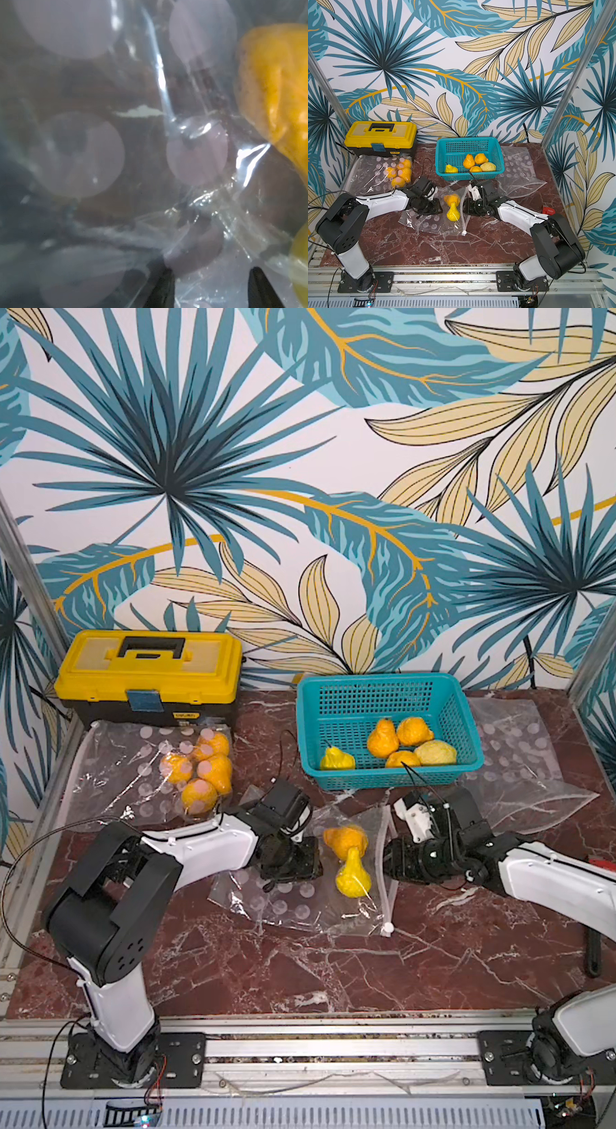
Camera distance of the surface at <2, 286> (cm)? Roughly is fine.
9
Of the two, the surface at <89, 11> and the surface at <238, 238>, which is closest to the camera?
surface at <89, 11>
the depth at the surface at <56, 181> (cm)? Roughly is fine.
8
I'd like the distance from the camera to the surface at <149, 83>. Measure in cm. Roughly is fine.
8
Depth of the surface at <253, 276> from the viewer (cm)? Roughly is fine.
8
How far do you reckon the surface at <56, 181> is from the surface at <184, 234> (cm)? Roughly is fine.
5
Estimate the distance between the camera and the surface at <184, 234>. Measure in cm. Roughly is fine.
10
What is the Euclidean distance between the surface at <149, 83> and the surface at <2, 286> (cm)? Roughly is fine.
8
